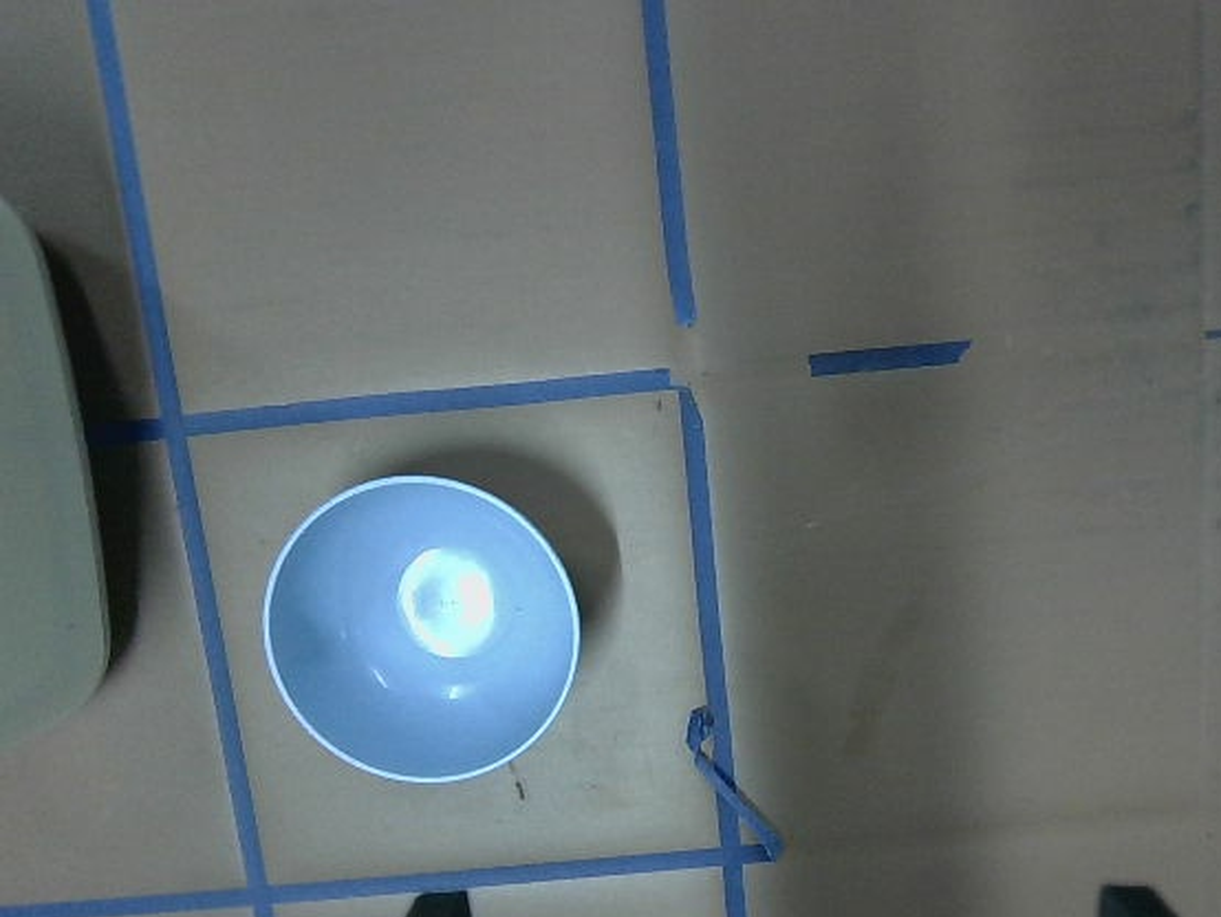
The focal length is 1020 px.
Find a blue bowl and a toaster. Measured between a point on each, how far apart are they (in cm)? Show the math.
Blue bowl: at (446, 598), depth ≈ 49.0 cm
Toaster: at (45, 488), depth ≈ 45.4 cm
Gap across the image ≈ 17.8 cm
Depth gap = 49.0 - 45.4 = 3.6 cm
Distance = √(gap across the image² + depth gap²) = √(17.8² + 3.6²) = 18.2 cm
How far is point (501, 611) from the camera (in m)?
0.49
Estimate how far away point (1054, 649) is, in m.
0.49
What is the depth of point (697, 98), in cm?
44.9
